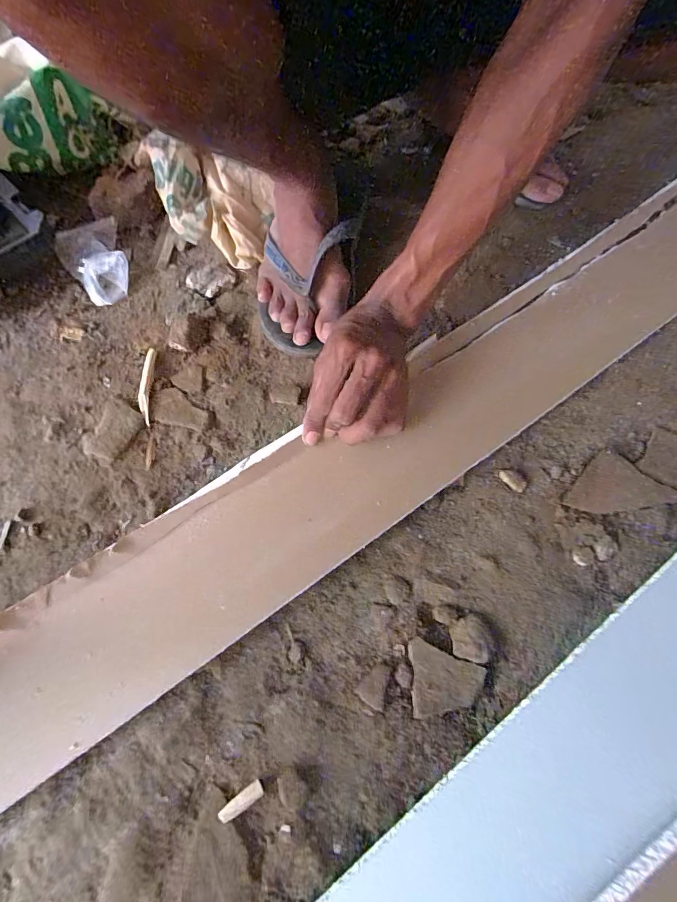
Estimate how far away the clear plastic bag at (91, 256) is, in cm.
48.5
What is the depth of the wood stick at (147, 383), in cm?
41.7
